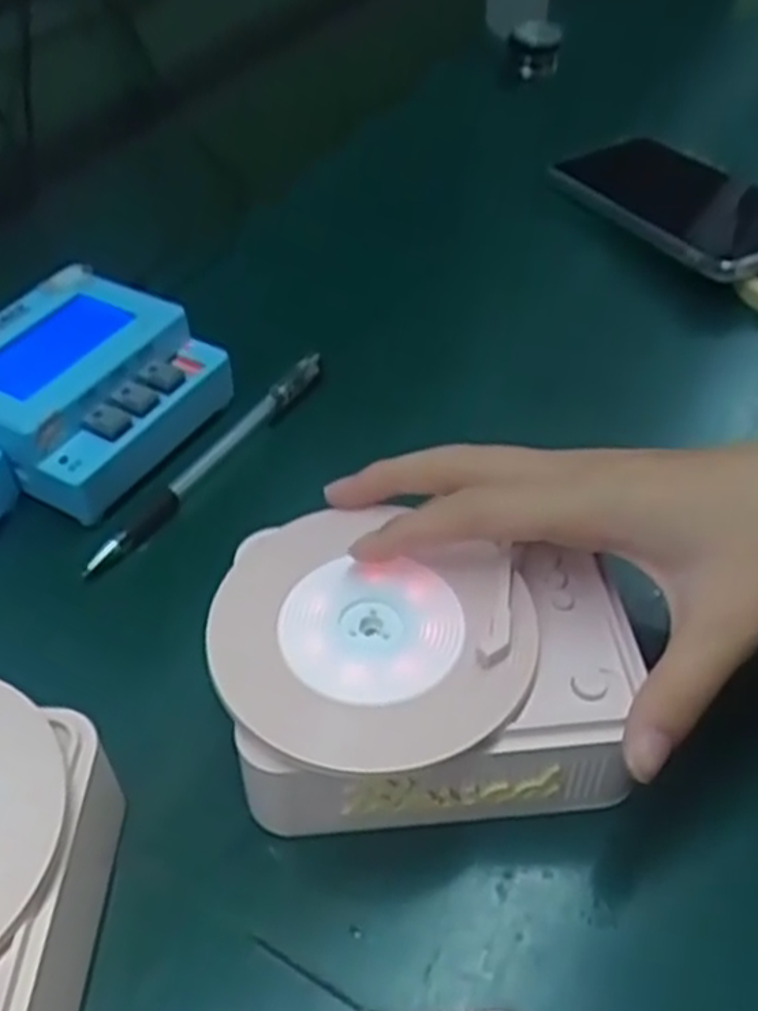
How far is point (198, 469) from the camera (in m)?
0.420
